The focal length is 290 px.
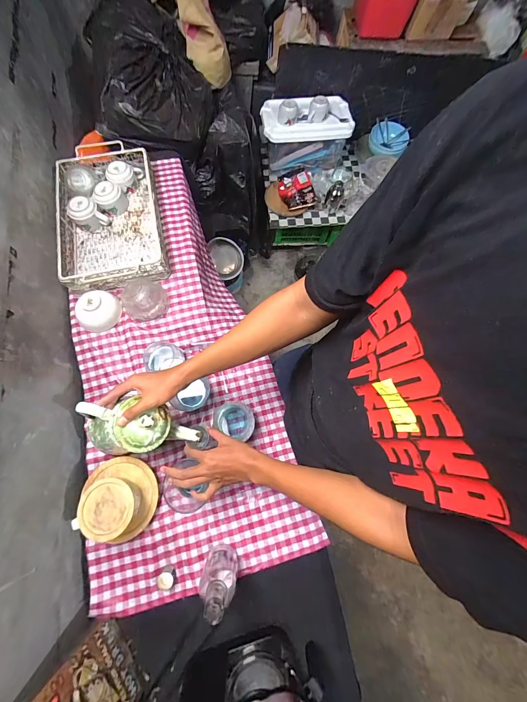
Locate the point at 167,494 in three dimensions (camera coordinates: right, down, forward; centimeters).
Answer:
(-21.0, 30.0, 64.3)

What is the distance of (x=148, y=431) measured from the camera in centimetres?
49.9

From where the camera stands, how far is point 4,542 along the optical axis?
44.4cm

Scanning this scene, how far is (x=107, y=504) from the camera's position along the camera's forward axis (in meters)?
0.552

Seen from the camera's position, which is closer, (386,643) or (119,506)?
(119,506)

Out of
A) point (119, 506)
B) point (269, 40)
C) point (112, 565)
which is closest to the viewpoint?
point (119, 506)

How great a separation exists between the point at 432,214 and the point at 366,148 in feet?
5.524

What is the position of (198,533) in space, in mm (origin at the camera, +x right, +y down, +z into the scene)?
(-143, 379, 646)

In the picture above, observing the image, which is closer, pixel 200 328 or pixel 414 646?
pixel 200 328

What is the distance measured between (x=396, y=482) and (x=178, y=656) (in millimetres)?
612

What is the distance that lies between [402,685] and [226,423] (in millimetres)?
1262

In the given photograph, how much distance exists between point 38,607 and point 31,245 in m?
0.704

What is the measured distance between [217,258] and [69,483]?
1.126 m

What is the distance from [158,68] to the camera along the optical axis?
0.810 m

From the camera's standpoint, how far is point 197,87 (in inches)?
35.86

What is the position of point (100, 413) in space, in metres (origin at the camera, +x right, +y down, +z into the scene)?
(-0.290, 0.104, 0.506)

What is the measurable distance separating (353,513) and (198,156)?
1.107 metres

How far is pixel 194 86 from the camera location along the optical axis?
904 mm

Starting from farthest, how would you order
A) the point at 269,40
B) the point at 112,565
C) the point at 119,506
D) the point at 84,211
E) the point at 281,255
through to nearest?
the point at 281,255
the point at 269,40
the point at 84,211
the point at 112,565
the point at 119,506

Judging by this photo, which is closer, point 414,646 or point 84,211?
point 84,211

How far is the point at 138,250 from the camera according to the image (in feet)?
2.576

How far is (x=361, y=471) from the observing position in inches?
15.05

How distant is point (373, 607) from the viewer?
129.6 centimetres
